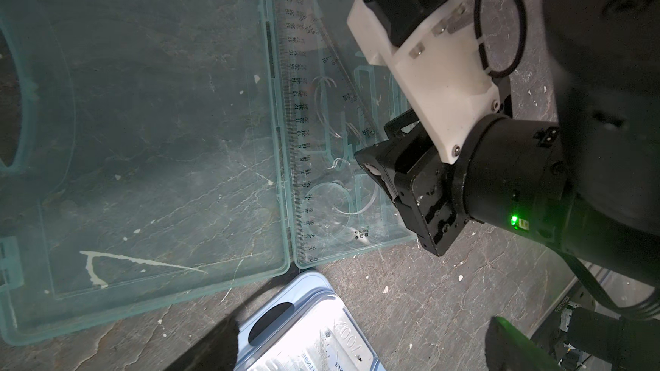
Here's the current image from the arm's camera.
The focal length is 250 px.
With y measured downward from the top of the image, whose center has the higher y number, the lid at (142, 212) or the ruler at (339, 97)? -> the lid
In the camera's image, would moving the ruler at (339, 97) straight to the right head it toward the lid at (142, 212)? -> no
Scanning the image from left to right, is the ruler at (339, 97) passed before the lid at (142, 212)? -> no
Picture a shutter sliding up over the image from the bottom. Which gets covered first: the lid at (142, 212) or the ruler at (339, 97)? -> the lid
